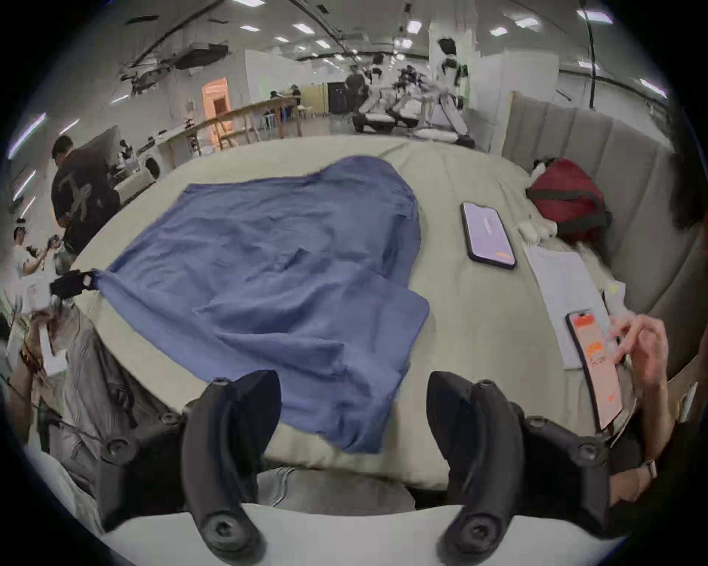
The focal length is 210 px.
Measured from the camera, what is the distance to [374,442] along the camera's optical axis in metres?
0.12

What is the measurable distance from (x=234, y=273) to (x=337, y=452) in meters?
0.23

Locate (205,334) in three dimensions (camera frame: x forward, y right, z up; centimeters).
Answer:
(18.3, -15.8, -5.5)

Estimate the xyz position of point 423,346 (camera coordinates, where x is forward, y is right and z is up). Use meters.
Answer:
(0.183, 0.064, -0.059)

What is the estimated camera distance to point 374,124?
2.82 metres

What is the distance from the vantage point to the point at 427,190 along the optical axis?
0.39m

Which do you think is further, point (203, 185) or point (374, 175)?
point (203, 185)

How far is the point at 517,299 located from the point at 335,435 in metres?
0.25

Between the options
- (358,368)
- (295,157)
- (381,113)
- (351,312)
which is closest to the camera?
(358,368)

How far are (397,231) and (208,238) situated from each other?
30.3 cm

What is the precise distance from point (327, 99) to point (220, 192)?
7.92m

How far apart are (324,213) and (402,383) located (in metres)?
0.26

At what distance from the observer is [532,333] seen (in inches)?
6.96

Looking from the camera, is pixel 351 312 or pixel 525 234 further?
pixel 525 234

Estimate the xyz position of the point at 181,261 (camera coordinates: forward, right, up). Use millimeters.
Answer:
(258, -274, 36)

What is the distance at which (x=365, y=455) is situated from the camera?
124 mm

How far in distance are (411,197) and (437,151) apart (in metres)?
0.50

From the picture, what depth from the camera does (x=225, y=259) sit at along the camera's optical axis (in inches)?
10.09

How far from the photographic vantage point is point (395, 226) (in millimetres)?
281

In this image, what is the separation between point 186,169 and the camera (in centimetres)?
81.9

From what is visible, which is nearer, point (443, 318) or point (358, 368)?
point (358, 368)

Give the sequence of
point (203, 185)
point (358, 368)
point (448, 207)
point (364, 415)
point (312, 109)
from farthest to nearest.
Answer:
point (312, 109) > point (203, 185) > point (448, 207) > point (358, 368) > point (364, 415)

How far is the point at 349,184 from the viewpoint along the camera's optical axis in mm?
371
